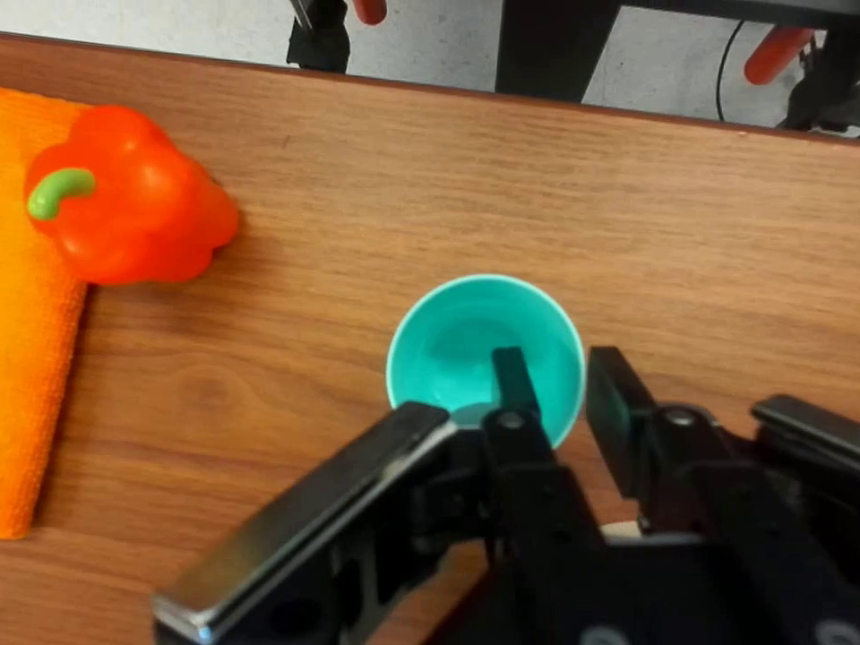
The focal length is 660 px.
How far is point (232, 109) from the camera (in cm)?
24.9
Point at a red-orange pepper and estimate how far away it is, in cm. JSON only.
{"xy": [129, 204], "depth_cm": 18.8}
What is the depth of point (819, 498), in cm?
10.9
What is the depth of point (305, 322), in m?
0.240
